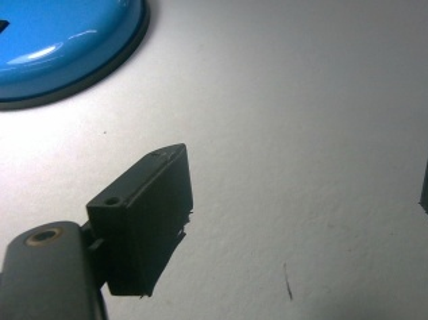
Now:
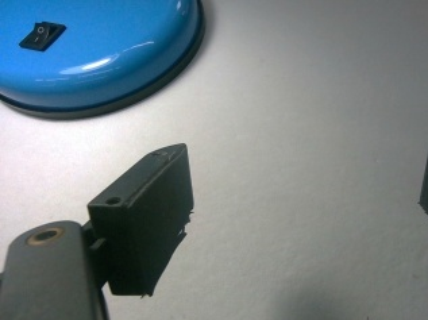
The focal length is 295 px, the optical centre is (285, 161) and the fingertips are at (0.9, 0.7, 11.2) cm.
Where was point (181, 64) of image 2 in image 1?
[125, 52]
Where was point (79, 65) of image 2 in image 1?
[24, 54]
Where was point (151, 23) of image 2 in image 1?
[93, 14]
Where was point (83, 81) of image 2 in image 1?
[28, 70]
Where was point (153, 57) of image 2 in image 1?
[96, 45]
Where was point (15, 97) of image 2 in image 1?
out of view
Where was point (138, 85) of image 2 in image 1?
[84, 72]
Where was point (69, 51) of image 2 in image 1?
[14, 43]
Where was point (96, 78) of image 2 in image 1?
[41, 68]
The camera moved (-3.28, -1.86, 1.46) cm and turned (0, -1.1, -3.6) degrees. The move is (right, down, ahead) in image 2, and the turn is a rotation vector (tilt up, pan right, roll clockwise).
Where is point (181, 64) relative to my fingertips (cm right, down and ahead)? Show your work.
In image 1: (125, 52)
Lens distortion: small
With the camera's turn undone = (125, 52) rotated by (0, 1.1, 3.6) degrees = (139, 44)
Disparity in x = 139 - 181 = -42 px
Pixels from centre = 139 - 285 = -146 px
Depth = (focal length · move right - pixels from centre · move ahead) / disparity = (295 · (-3.28) - (-146) · 1.46) / (-42) = (-967.6 - (-213.16)) / (-42) = -754.44 / (-42) = 18.0 cm
Right of the camera = (x - centre x) · depth / focal length = (181 - 285) · 18.0 / 295 = -6.3 cm
Down from the camera = (y - centre y) · depth / focal length = (64 - 161) · 18.0 / 295 = -5.9 cm
Offset = (right, down, depth) - fingertips = (-6.3, -5.9, 18.0) - (0.9, 0.7, 11.2) = (-7.2, -6.6, 6.8) cm
Would the fingertips close on that exact spot? no
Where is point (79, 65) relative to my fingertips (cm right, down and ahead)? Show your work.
In image 1: (24, 54)
Lens distortion: small
With the camera's turn undone = (24, 54) rotated by (0, 1.1, 3.6) degrees = (41, 40)
Disparity in x = 41 - 79 = -38 px
Pixels from centre = 41 - 285 = -244 px
Depth = (focal length · move right - pixels from centre · move ahead) / disparity = (295 · (-3.28) - (-244) · 1.46) / (-38) = (-967.6 - (-356.24)) / (-38) = -611.36 / (-38) = 16.1 cm
Right of the camera ≈ -11.4 cm
Down from the camera ≈ -5.3 cm
Offset = (right, down, depth) - fingertips = (-11.4, -5.3, 16.1) - (0.9, 0.7, 11.2) = (-12.3, -6.0, 4.9) cm
Would the fingertips close on that exact spot? no
